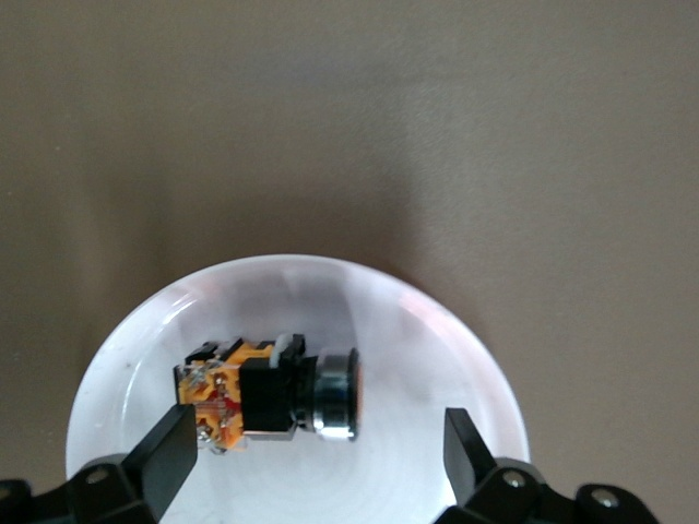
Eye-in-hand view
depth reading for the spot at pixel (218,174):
17 centimeters
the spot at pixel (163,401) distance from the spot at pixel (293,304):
7 centimeters
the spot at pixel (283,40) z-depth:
16 centimeters
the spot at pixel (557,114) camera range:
17 centimeters
